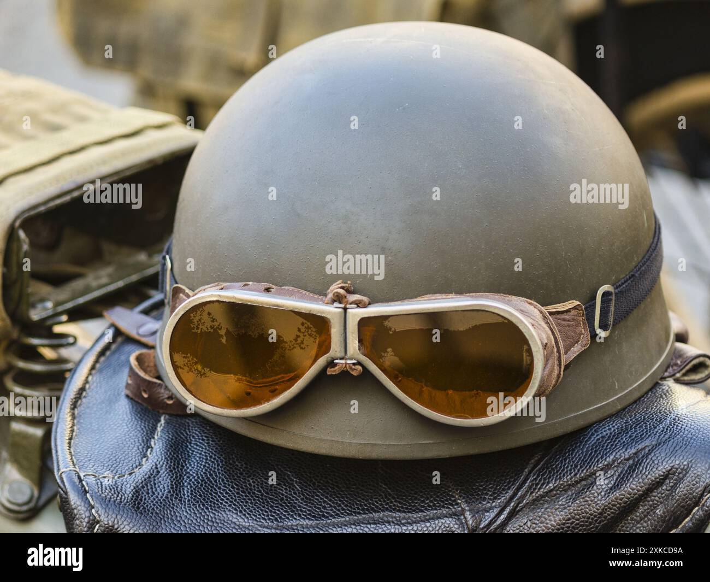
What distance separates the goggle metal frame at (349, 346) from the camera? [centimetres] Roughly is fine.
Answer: The goggle metal frame at (349, 346) sits about 56 centimetres away.
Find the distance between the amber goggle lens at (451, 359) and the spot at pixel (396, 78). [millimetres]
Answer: Roughly 138 millimetres.
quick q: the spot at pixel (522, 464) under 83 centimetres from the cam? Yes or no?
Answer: yes
